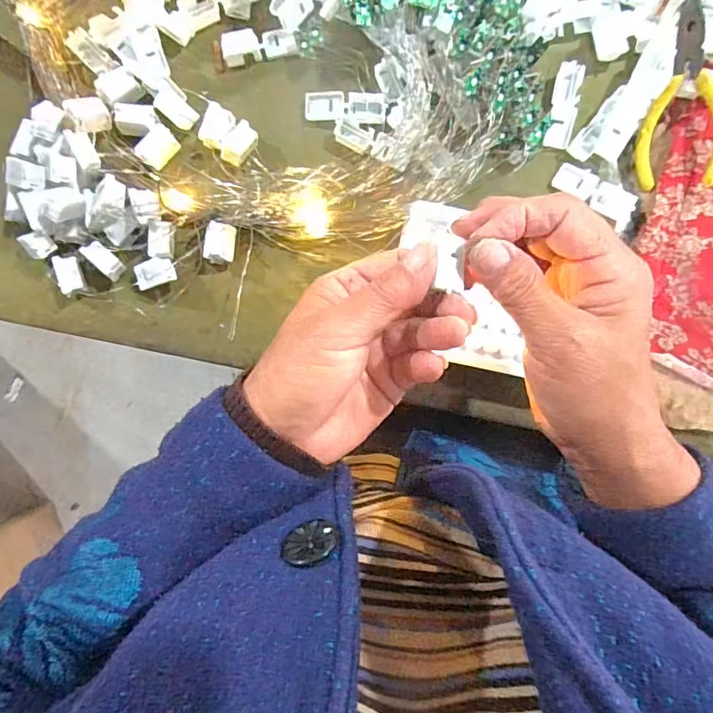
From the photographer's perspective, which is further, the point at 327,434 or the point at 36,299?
the point at 36,299

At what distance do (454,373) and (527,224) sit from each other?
0.15 metres

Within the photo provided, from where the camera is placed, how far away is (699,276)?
1.067 feet

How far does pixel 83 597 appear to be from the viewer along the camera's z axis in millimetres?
226

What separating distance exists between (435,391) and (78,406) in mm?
973

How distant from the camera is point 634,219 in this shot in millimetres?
337

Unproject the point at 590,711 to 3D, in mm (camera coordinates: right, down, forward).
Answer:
(60, 92, 123)

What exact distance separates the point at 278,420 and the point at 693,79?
34.2 centimetres

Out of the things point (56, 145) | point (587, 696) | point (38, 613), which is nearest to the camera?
point (587, 696)

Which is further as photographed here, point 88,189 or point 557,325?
point 88,189

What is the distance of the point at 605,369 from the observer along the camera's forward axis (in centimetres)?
20.1

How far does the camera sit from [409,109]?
0.33m

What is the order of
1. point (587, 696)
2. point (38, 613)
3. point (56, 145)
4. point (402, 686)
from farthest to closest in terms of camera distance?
point (56, 145) → point (38, 613) → point (402, 686) → point (587, 696)

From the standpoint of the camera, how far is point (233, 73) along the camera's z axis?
0.34 metres

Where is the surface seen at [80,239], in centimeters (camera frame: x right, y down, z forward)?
(-18.9, -8.0, 33.3)

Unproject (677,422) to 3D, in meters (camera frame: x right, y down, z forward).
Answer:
(0.221, 0.045, 0.329)

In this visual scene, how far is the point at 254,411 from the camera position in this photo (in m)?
0.22

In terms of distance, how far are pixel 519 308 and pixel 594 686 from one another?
13.9 cm

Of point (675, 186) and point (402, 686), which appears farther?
point (675, 186)

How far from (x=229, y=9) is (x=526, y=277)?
289 mm

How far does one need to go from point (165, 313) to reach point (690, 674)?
0.34 m

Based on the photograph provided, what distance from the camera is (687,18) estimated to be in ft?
1.01

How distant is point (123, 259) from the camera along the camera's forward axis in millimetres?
330
